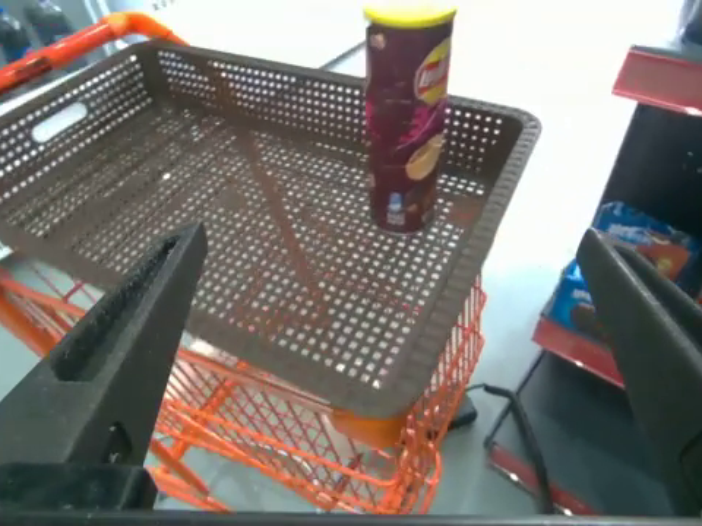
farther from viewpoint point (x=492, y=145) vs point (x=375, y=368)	Point (x=492, y=145).
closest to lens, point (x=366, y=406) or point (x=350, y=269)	Point (x=366, y=406).
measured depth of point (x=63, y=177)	56.2 centimeters.
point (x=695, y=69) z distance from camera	40.9 centimeters.
